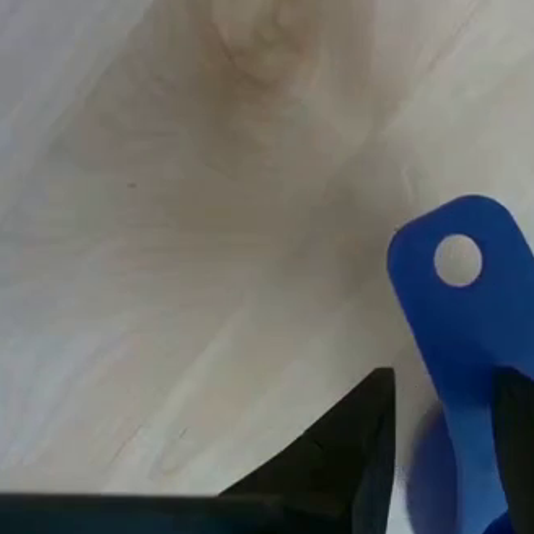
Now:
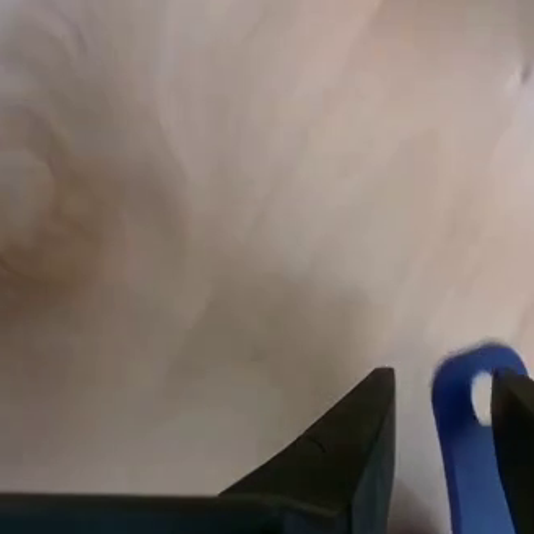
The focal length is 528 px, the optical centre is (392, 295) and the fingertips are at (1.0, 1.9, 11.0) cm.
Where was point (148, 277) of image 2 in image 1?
[329, 98]
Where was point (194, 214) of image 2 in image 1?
[377, 45]
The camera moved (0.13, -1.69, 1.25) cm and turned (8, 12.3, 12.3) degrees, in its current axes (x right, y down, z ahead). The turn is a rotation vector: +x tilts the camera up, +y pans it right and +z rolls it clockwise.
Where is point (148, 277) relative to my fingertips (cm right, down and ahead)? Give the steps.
In image 1: (329, 98)
Lens distortion: small
With the camera's turn undone = (329, 98) rotated by (-8, -12.3, -12.3) degrees = (180, 200)
Disparity in y = 200 - 277 = -77 px
Pixels from centre = 200 - 295 = -95 px
Depth = (focal length * move down - pixels from centre * move ahead) / disparity = (528 * (-1.69) - (-95) * 1.25) / (-77) = (-892.32 - (-118.75)) / (-77) = -773.57 / (-77) = 10.0 cm
Right of the camera = (x - centre x) * depth / focal length = (148 - 392) * 10.0 / 528 = -4.6 cm
Down from the camera = (y - centre y) * depth / focal length = (277 - 295) * 10.0 / 528 = -0.3 cm
From the fingertips = (right, down, depth) - fingertips = (-4.6, -0.3, 10.0) - (1.0, 1.9, 11.0) = (-5.6, -2.2, -1.0) cm
If I closed now, would that point be between the fingertips? no
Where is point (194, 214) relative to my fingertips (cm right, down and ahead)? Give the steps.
In image 1: (377, 45)
Lens distortion: small
With the camera's turn undone = (377, 45) rotated by (-8, -12.3, -12.3) degrees = (220, 143)
Disparity in y = 143 - 214 = -71 px
Pixels from centre = 143 - 295 = -152 px
Depth = (focal length * move down - pixels from centre * move ahead) / disparity = (528 * (-1.69) - (-152) * 1.25) / (-71) = (-892.32 - (-190)) / (-71) = -702.32 / (-71) = 9.9 cm
Right of the camera = (x - centre x) * depth / focal length = (194 - 392) * 9.9 / 528 = -3.7 cm
Down from the camera = (y - centre y) * depth / focal length = (214 - 295) * 9.9 / 528 = -1.5 cm
From the fingertips = (right, down, depth) - fingertips = (-3.7, -1.5, 9.9) - (1.0, 1.9, 11.0) = (-4.7, -3.4, -1.1) cm
If I closed now, would that point be between the fingertips? no
